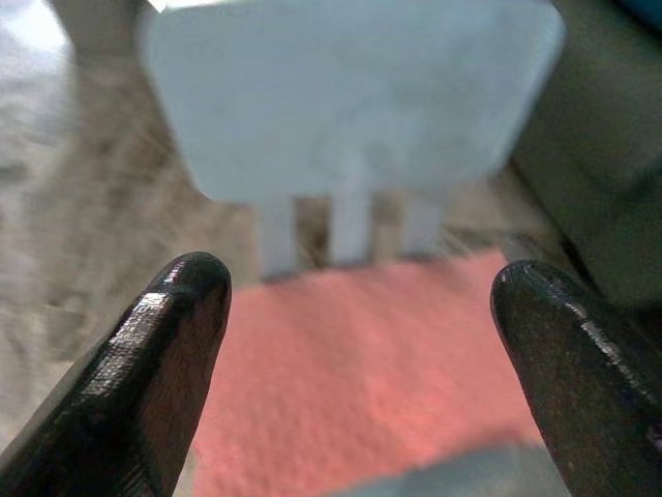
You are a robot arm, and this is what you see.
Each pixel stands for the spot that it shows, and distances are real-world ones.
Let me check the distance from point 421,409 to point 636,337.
Approximately 380 millimeters.
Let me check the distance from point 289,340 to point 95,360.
Approximately 385 millimeters.
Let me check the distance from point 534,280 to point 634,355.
Approximately 26 millimeters.
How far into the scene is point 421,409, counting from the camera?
Approximately 416 millimeters.
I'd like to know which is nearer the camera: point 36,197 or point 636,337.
Point 636,337.
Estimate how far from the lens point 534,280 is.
Approximately 86 millimeters.
